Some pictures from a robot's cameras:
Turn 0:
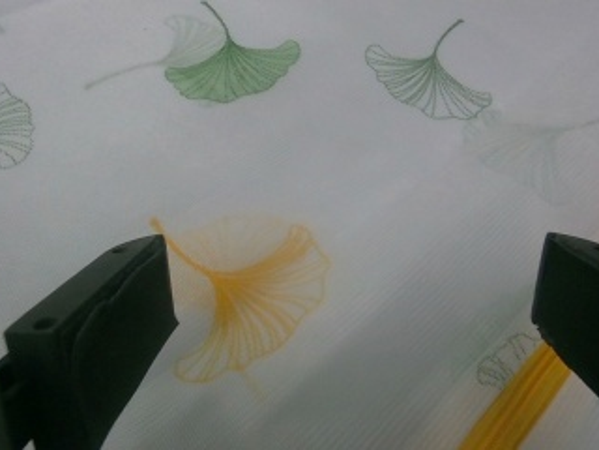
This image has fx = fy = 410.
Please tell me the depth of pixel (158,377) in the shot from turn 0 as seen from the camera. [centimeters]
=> 11.2
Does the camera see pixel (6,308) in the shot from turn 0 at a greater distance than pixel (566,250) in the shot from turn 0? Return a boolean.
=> True
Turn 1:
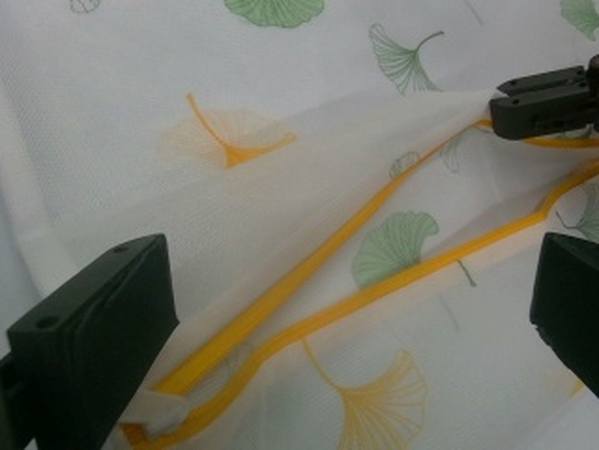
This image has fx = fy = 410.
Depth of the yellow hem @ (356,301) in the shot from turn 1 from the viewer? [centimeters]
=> 16.6
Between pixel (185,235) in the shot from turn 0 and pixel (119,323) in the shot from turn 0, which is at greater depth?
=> pixel (185,235) in the shot from turn 0
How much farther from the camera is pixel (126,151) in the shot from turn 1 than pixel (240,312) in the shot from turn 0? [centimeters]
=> 3.4
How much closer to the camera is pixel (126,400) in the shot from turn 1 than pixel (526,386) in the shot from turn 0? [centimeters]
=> 3.7
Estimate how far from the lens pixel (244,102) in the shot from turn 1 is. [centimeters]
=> 17.7
